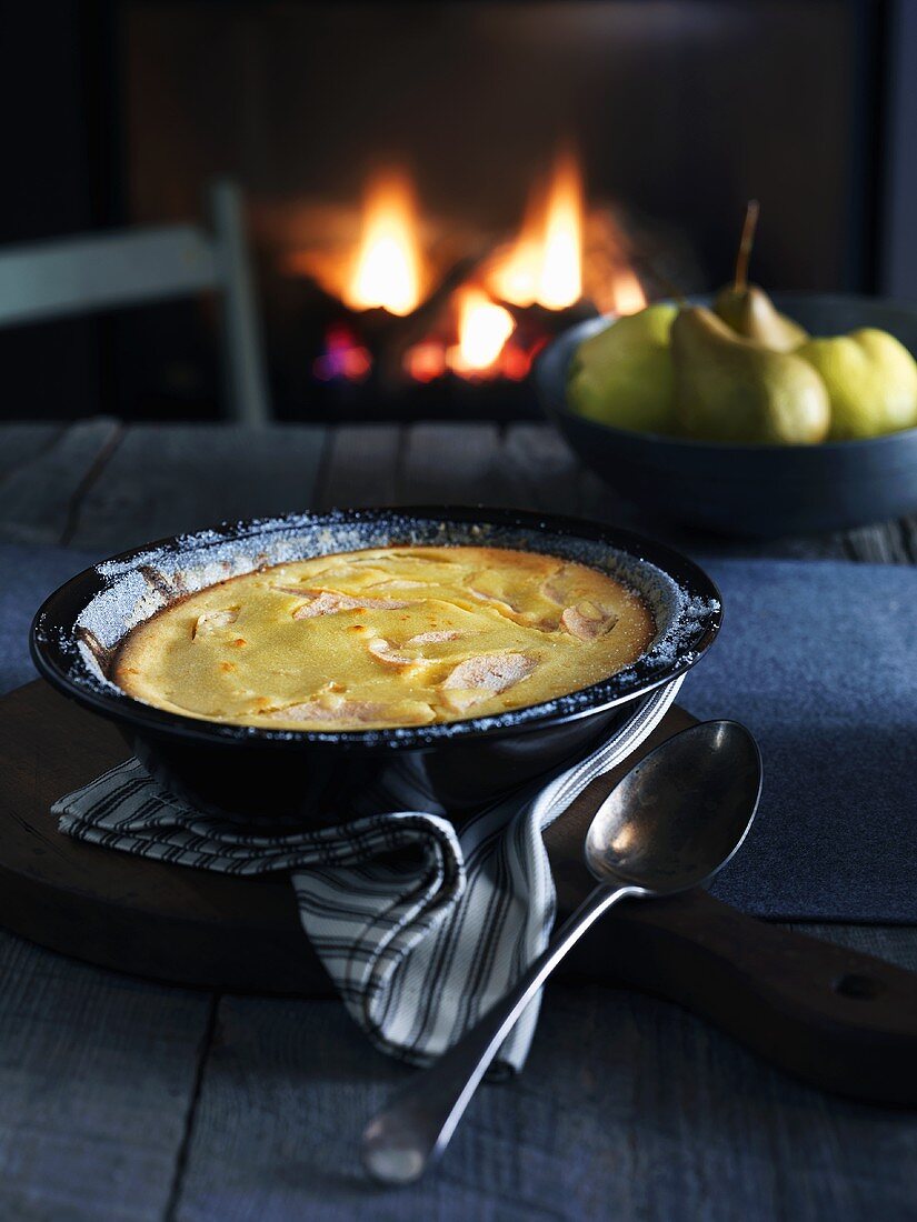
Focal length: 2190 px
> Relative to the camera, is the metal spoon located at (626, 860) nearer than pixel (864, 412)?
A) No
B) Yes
B)
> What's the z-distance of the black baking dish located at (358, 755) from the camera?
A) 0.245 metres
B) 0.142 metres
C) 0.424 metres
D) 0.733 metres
D)
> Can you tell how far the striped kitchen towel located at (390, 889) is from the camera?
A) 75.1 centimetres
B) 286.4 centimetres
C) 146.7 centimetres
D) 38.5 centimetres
A)
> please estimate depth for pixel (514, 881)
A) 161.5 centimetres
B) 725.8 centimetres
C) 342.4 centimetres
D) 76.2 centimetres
D)
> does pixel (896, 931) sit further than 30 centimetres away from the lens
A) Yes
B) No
A)
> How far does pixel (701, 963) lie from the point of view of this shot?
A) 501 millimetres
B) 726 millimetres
B)
